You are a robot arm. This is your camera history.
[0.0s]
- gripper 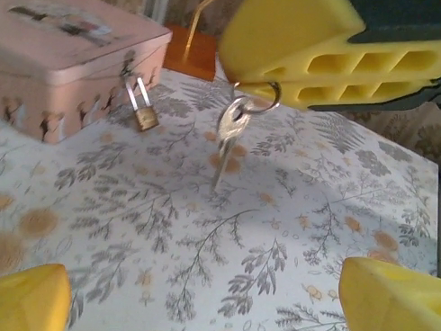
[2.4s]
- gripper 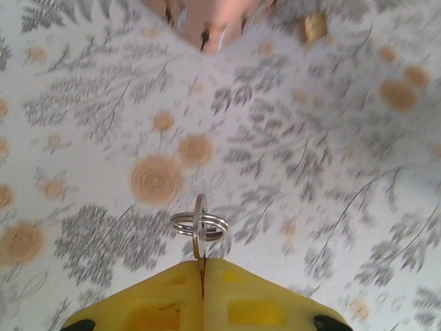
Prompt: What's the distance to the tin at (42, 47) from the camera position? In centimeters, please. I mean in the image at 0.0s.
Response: Roughly 33.1 cm

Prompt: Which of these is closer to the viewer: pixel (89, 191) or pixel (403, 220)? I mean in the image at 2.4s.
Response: Pixel (89, 191)

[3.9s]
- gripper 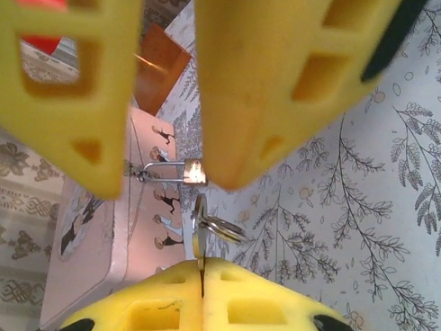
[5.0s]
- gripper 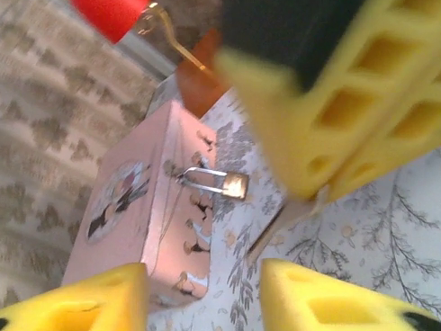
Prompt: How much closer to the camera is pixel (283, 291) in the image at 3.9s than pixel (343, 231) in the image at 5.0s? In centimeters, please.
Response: 21.1 cm

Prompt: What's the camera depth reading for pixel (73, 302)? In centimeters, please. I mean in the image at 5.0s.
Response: Roughly 7.0 cm

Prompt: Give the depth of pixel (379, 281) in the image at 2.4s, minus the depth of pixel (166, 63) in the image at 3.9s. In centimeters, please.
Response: -27.1 cm

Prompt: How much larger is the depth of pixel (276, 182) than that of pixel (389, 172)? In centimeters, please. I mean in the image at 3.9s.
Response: Roughly 7.3 cm

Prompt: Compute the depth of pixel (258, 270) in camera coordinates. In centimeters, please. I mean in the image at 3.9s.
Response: Roughly 29.2 cm

